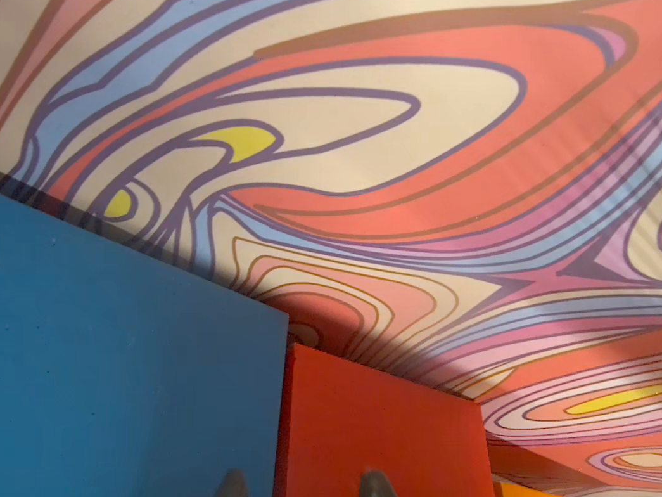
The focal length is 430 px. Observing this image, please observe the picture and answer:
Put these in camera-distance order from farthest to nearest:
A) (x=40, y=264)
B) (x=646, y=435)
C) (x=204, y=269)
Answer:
(x=646, y=435) → (x=204, y=269) → (x=40, y=264)

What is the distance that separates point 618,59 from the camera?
0.186m

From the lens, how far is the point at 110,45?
0.618 feet

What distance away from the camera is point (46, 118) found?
22.0cm

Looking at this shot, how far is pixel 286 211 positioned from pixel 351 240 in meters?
0.049

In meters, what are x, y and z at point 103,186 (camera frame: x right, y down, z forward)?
(-0.144, -0.036, 0.258)

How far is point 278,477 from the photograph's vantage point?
29.1cm

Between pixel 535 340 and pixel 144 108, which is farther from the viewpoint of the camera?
pixel 535 340

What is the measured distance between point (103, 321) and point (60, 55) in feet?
0.447

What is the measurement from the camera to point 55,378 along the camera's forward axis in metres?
0.216

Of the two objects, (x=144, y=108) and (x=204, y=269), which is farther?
(x=204, y=269)

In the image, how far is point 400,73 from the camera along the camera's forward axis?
0.194 m

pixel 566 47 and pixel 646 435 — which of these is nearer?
pixel 566 47

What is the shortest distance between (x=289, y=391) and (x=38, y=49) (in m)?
0.251

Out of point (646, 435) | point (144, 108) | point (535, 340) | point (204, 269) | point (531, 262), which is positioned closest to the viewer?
point (144, 108)

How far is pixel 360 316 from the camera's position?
0.359 m

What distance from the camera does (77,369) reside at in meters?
0.225

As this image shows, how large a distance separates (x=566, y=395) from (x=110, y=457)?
1.372 feet

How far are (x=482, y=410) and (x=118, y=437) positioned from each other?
1.303 ft

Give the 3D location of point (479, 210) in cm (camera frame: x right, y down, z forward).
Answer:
(8.6, -2.1, 25.6)

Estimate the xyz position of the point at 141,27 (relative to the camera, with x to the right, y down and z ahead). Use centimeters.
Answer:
(-8.4, -9.1, 18.2)

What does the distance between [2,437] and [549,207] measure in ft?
1.006

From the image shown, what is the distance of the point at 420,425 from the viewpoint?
39.4 cm
